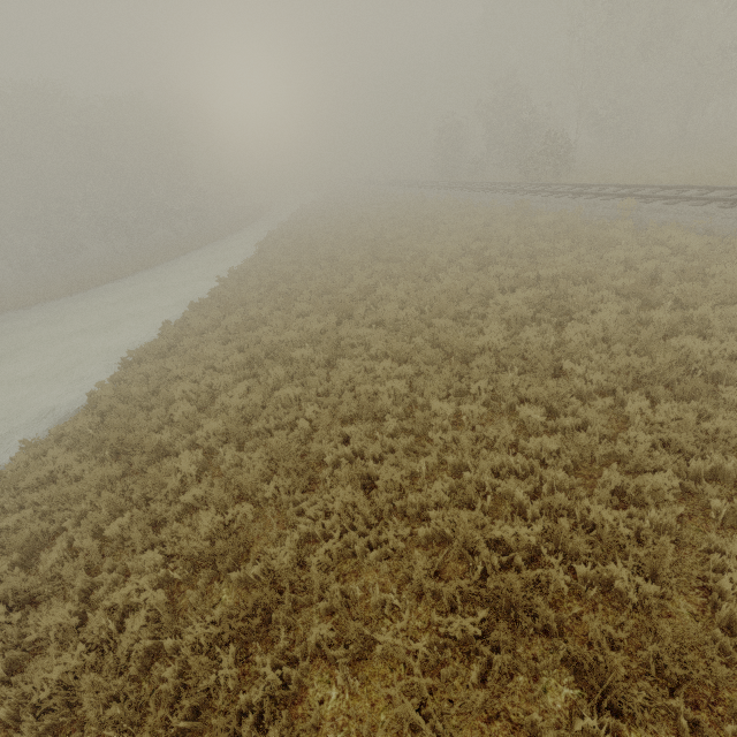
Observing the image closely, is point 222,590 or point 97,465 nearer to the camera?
point 222,590

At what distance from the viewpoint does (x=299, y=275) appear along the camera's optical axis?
1781 cm

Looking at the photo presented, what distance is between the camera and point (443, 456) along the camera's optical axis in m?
6.65

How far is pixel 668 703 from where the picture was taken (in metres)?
3.14

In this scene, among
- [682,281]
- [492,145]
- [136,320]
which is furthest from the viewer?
[492,145]

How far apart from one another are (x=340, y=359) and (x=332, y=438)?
3.16 meters

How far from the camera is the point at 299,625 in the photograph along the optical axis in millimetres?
4809

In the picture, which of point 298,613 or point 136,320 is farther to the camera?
point 136,320

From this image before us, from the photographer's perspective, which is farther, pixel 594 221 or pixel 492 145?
pixel 492 145

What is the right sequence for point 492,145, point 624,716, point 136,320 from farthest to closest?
point 492,145, point 136,320, point 624,716

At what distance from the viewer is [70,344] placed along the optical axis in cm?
1903

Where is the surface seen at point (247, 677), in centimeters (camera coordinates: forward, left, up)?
(444, 146, -372)

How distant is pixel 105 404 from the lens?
33.9 ft

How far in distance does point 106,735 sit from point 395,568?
11.9 ft

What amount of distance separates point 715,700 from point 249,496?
6.43 meters

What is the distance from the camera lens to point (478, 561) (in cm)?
503

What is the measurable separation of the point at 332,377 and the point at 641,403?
617 centimetres

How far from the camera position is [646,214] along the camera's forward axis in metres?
14.4

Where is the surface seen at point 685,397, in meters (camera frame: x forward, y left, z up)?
(6.47, -5.57, -0.52)

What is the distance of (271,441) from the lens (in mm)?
7070

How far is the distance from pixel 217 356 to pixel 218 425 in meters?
4.50

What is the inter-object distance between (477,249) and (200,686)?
15.5 m

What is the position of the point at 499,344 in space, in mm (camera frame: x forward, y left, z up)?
(8672, -3076, 556)
